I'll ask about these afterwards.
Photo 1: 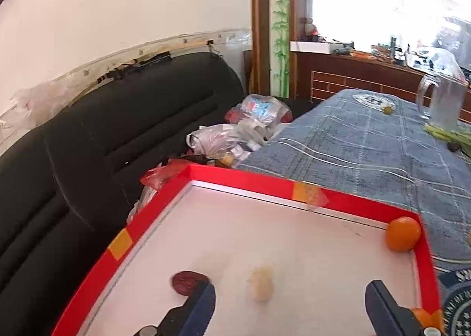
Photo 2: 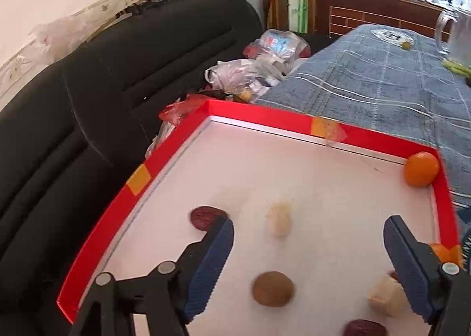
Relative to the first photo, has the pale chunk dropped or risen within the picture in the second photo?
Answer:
risen
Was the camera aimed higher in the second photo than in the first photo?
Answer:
no
